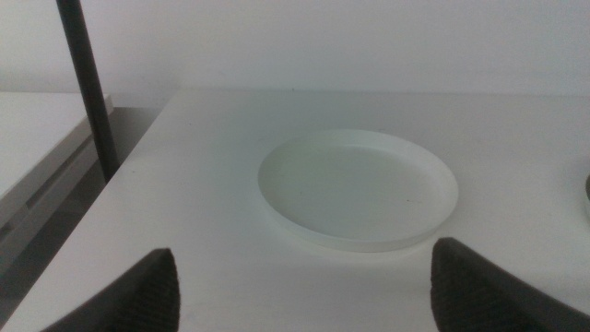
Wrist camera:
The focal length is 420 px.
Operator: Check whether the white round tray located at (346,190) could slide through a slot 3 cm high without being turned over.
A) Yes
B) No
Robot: A
